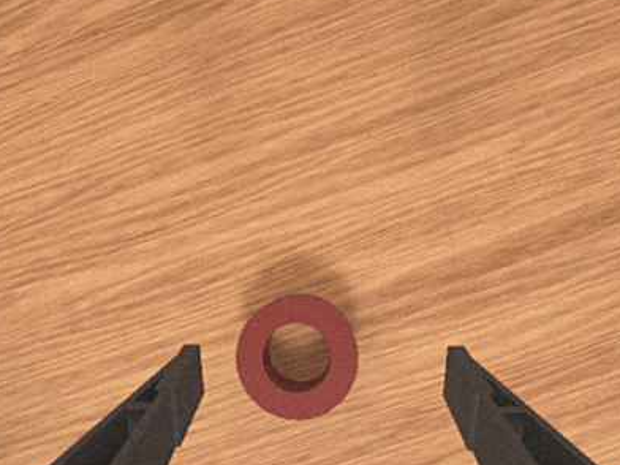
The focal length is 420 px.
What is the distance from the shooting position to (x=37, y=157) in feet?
0.740

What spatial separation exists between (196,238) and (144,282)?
36mm

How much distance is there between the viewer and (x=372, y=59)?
0.218 m

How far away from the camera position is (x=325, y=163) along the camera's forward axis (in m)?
0.215

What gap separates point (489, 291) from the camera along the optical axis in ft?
0.672

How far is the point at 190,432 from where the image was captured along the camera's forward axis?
209 mm

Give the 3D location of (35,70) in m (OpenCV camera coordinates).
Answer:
(-0.148, -0.087, 0.229)

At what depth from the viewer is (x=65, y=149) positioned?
225 mm

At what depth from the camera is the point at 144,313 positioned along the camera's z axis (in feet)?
0.706

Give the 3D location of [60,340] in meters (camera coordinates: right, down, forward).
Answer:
(-0.131, 0.057, 0.217)

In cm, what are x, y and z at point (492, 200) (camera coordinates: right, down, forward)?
(9.1, -1.6, 20.8)

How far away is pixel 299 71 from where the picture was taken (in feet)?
0.720

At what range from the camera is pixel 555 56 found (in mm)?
212
